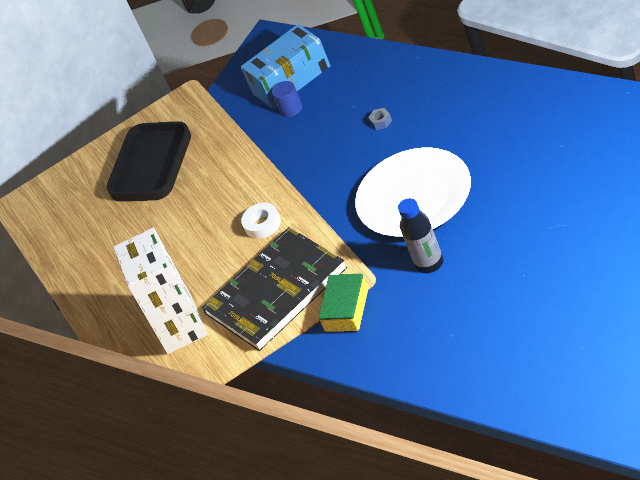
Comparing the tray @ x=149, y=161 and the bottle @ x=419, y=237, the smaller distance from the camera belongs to the bottle.
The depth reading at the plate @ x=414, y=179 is 2.85 meters.
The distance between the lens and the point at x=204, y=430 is 2.14 meters.
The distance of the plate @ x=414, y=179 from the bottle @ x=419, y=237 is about 0.22 meters.
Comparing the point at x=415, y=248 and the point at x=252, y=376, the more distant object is the point at x=252, y=376.
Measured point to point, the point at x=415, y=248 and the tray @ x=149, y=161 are 0.61 meters apart.
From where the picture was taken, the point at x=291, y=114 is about 3.04 meters away.
